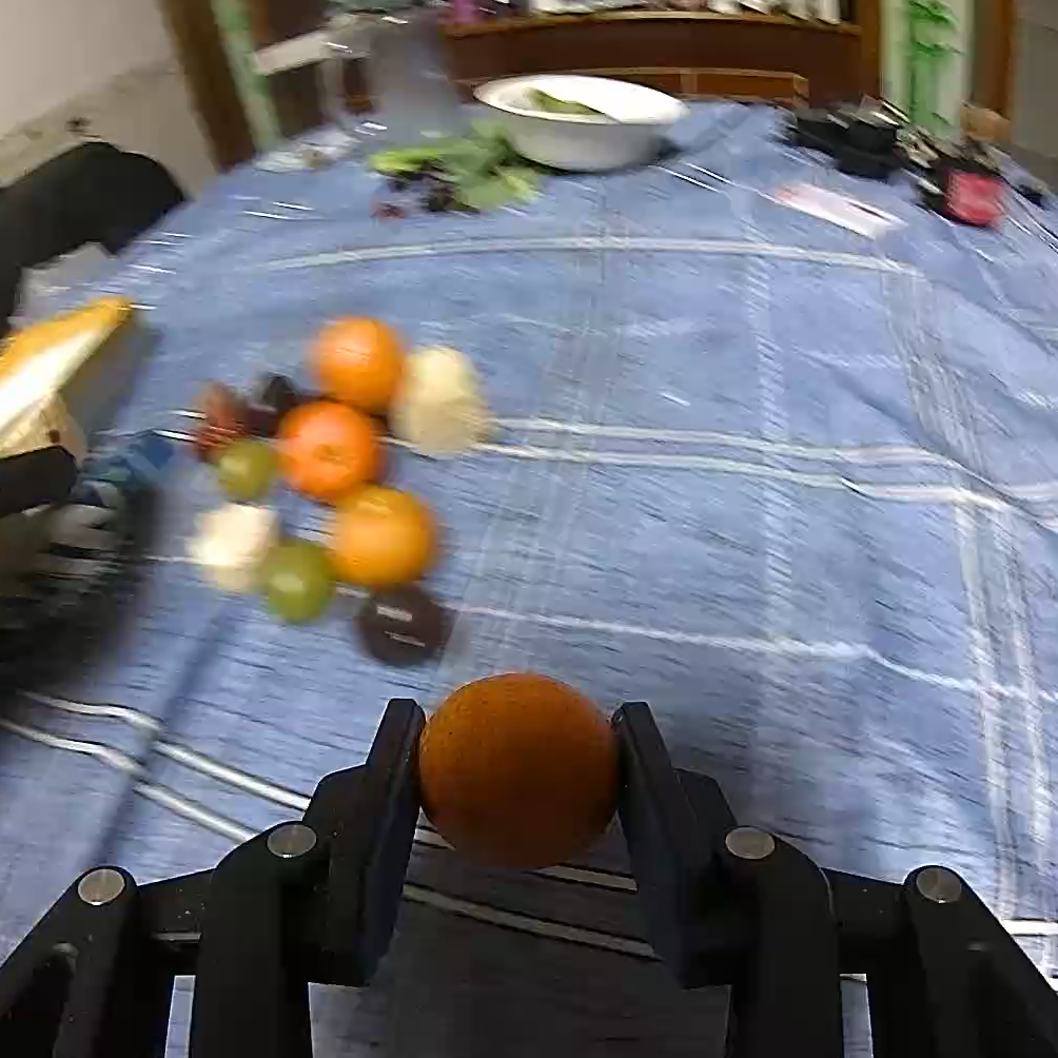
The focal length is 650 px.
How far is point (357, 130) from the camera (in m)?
0.636
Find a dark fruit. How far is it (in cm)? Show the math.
Pixel: (402, 623)
Edges: (356, 625), (450, 625)
Size in pixels = 450 - 356 = 94 px
Real size ~ 2.6 cm
Depth = focal length * real size / size in pixels = 650 * 2.6 / 94 = 18.0 cm
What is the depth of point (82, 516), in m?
0.257
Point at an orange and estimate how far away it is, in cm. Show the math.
Pixel: (325, 443)
Edges: (280, 459), (380, 441)
Size in pixels = sqrt((380 - 280)**2 + (459 - 441)**2) = 102 px
Real size ~ 3.6 cm
Depth = focal length * real size / size in pixels = 650 * 3.6 / 102 = 22.9 cm
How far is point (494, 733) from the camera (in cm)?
10.6
